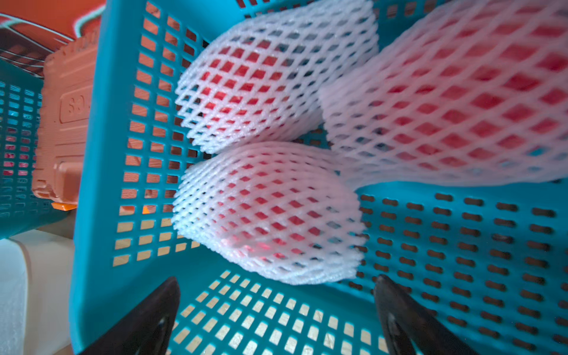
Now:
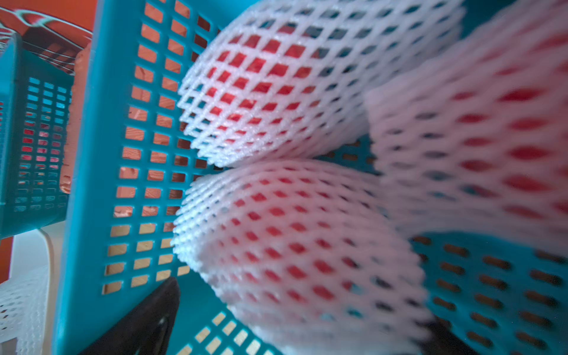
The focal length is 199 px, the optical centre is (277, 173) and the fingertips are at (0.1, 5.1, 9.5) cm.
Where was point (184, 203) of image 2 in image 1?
[181, 187]
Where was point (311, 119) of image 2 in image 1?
[283, 110]
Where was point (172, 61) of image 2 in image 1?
[166, 66]
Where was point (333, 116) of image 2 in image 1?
[299, 108]
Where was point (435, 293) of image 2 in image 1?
[378, 235]
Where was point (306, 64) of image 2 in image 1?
[278, 70]
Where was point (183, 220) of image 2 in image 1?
[182, 199]
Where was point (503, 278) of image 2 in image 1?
[419, 216]
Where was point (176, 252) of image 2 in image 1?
[177, 228]
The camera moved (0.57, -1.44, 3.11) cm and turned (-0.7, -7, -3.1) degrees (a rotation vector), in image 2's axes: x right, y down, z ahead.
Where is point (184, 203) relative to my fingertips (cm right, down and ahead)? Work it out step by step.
Same point in image 1: (181, 187)
Lens distortion: small
With the camera's turn undone = (181, 187) rotated by (0.7, 7, 3.1) degrees = (209, 180)
Shift in x = 209 − 184 = 25 px
Pixels from centre = 209 − 277 = -68 px
Depth = (focal length × move right − pixels from centre × move ahead) ÷ shift = (199 × 0.57 − (-68) × 3.11) ÷ 25 = (113.43 − (-211.48)) ÷ 25 = 324.91 ÷ 25 = 13.0 cm
Right of the camera = (x − centre x) × depth ÷ focal length = (184 − 277) × 13.0 ÷ 199 = -6.1 cm
Down from the camera = (y − centre y) × depth ÷ focal length = (203 − 173) × 13.0 ÷ 199 = 2.0 cm
Offset = (right, down, depth) − fingertips = (-6.1, 2.0, 13.0) − (0.1, 5.1, 9.5) = (-6.2, -3.1, 3.5) cm
Would closing now pinch that exact spot? no
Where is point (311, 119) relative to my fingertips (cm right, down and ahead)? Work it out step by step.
Same point in image 1: (283, 110)
Lens distortion: small, but non-square pixels can throw off triangulation
Estimated depth ≈ 9.3 cm
Right of the camera ≈ 1.6 cm
Down from the camera ≈ -2.3 cm
Offset = (right, down, depth) − fingertips = (1.6, -2.3, 9.3) − (0.1, 5.1, 9.5) = (1.5, -7.4, -0.2) cm
Would closing now pinch that exact spot? no
